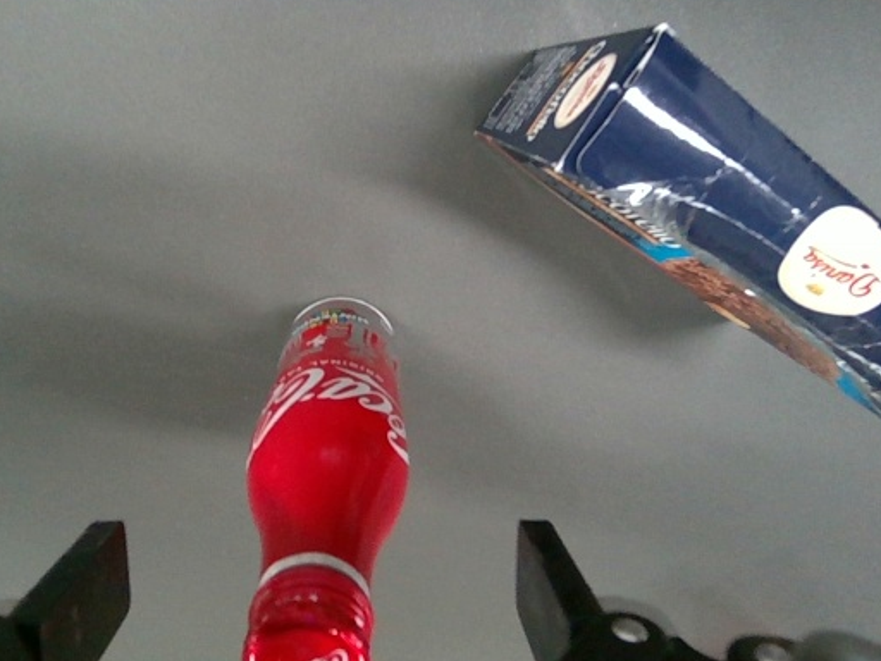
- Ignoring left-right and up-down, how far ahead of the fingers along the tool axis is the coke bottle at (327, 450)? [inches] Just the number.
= 1.5
